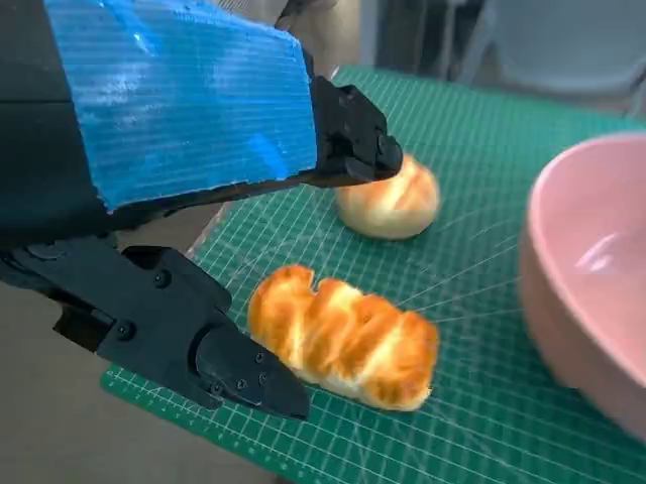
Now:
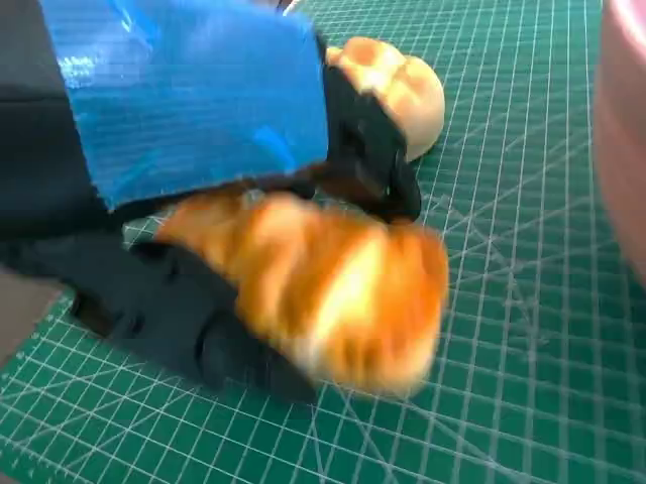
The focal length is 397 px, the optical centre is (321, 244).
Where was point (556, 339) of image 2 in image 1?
[487, 360]
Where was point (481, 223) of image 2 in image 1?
[453, 286]
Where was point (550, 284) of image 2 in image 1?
[488, 329]
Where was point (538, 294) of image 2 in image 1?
[480, 334]
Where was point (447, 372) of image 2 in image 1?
hidden
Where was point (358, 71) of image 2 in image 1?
[392, 181]
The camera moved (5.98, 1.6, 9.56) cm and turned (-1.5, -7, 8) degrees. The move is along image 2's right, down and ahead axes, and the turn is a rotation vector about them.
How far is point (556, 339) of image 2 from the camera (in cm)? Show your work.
Same point in image 1: (487, 360)
Lens distortion: small
Corrected for the turn = (487, 360) rotated by (1.5, 7, -8) degrees = (561, 327)
Disparity in y = 327 − 339 = -12 px
Pixels from centre = 327 − 244 = 83 px
Depth = (focal length × move down − pixels from centre × move ahead) ÷ disparity = (397 × 1.6 − 83 × 9.56) ÷ (-12) = (635.2 − 793.48) ÷ (-12) = -158.28 ÷ (-12) = 13.2 cm
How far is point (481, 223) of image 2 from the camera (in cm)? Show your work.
Same point in image 1: (453, 286)
Lens distortion: small
Corrected for the turn = (453, 286) rotated by (1.5, 7, -8) degrees = (513, 254)
Disparity in x = 513 − 481 = 32 px
Pixels from centre = 513 − 321 = 192 px
Depth = (focal length × move right − pixels from centre × move ahead) ÷ disparity = (397 × 5.98 − 192 × 9.56) ÷ 32 = (2374.06 − 1835.52) ÷ 32 = 538.54 ÷ 32 = 16.8 cm
